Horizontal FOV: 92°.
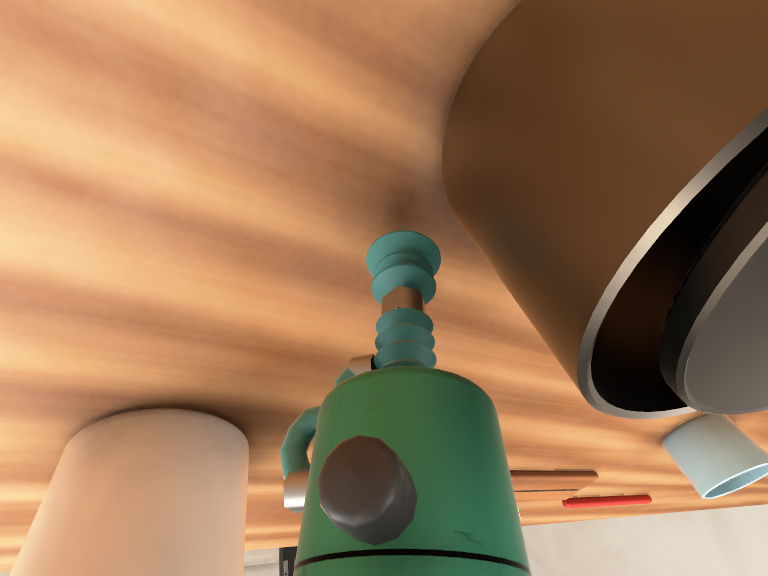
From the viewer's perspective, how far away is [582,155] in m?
0.07

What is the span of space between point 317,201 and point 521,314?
4.93 inches

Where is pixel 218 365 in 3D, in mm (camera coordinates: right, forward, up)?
(-76, 170, -35)

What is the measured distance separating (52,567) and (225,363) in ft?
0.28

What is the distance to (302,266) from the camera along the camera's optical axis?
0.480 feet

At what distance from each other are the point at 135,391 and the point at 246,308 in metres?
0.07

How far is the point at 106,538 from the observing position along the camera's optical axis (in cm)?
13.3

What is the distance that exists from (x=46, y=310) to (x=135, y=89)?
89 millimetres

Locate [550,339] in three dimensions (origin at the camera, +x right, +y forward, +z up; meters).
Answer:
(0.038, 0.084, -0.012)

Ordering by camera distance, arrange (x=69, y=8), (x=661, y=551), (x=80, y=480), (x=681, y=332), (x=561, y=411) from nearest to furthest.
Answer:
(x=681, y=332), (x=69, y=8), (x=80, y=480), (x=561, y=411), (x=661, y=551)

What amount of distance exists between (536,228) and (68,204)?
133 mm

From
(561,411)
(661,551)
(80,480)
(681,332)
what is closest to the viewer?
(681,332)

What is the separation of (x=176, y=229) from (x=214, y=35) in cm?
6.0

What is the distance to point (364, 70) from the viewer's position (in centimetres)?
10.8

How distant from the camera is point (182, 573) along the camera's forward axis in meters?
0.14

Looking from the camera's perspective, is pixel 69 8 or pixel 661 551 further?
pixel 661 551

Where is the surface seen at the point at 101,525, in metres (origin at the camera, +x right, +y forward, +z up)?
(-0.104, 0.136, -0.087)

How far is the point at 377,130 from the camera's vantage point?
12.0 centimetres

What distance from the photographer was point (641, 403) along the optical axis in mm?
100

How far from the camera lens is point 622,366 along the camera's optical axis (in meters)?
0.11

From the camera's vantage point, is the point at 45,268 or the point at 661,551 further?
the point at 661,551

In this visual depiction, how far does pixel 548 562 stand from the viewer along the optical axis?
8.327 ft

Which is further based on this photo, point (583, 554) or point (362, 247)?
point (583, 554)
